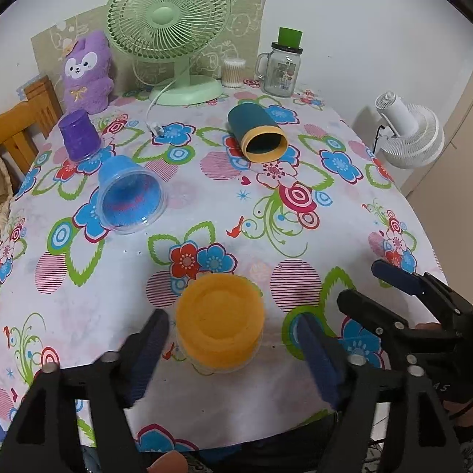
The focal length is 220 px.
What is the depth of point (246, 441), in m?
0.15
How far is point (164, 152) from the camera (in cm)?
30.6
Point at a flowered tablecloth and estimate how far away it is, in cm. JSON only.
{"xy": [265, 225], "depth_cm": 25.5}
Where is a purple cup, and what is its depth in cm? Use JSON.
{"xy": [78, 135], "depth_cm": 25.9}
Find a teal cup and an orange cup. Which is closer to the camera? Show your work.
Teal cup: at (257, 132), depth: about 25.9 cm
Orange cup: at (219, 322), depth: about 12.5 cm
Comparison: 12.5 < 25.9
Closer: orange cup
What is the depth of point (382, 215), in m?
0.28
